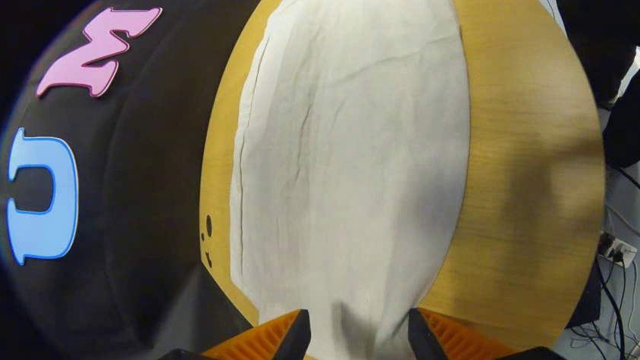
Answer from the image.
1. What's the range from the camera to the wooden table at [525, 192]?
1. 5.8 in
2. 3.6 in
2
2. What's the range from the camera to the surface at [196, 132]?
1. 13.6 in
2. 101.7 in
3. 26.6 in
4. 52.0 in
3
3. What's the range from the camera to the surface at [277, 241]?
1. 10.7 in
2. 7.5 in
1
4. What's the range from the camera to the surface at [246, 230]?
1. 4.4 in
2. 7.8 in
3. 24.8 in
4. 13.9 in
4
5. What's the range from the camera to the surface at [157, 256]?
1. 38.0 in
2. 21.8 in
2
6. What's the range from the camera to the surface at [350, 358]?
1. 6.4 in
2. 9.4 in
1
